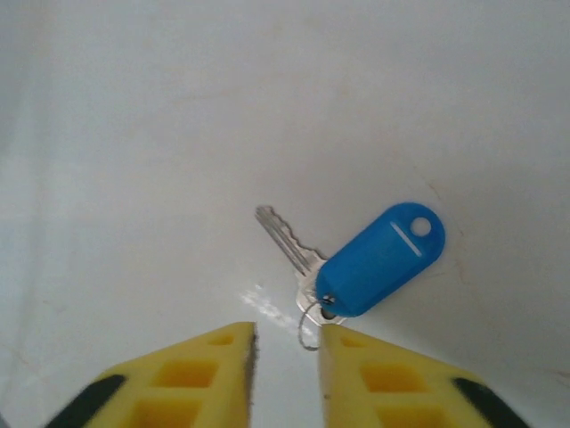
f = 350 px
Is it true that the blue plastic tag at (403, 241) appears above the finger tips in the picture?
yes
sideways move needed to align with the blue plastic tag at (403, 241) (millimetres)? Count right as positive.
36
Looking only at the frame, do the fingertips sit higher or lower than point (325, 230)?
lower
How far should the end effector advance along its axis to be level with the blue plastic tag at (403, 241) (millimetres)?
27
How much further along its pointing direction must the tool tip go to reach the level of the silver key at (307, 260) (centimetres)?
4.1
